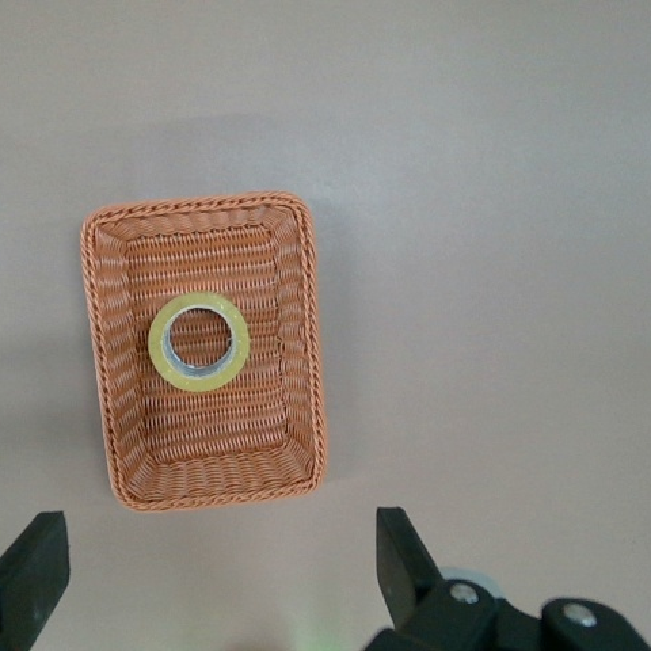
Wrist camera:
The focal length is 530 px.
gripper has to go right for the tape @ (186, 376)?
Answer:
No.
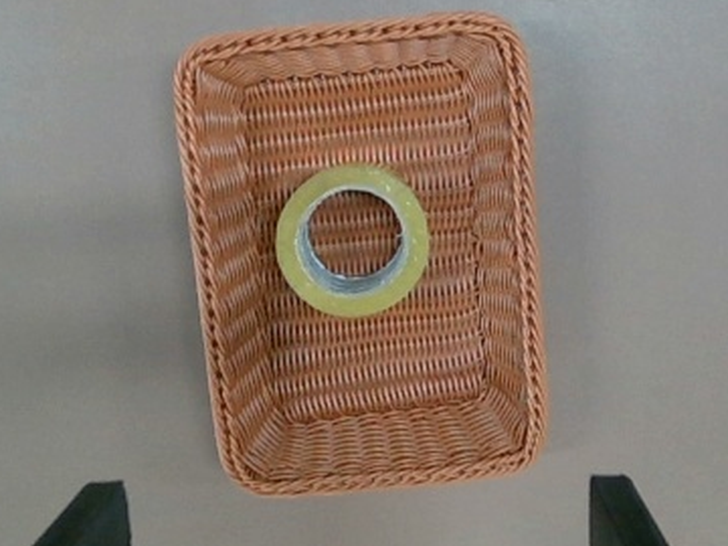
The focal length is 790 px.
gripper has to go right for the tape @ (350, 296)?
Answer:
No.
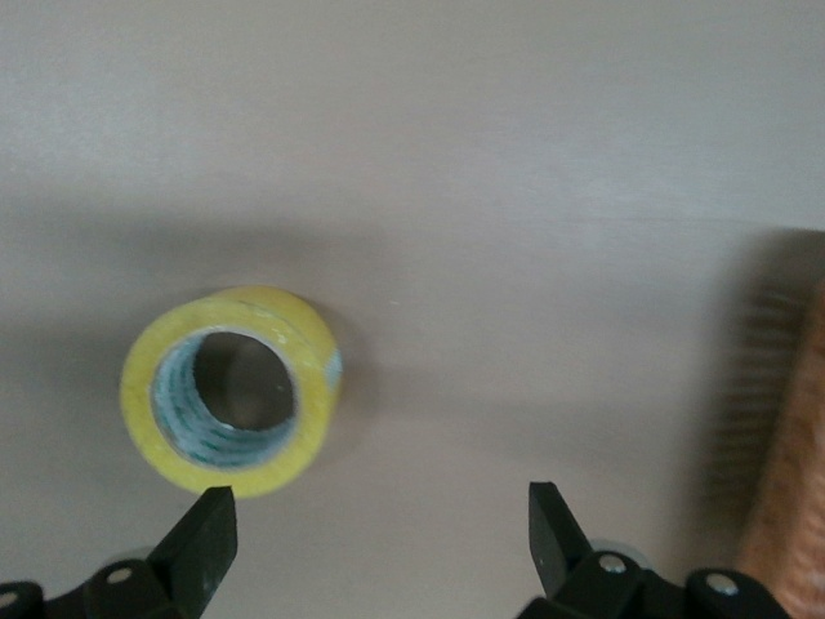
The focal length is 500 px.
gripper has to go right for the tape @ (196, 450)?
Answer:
No.
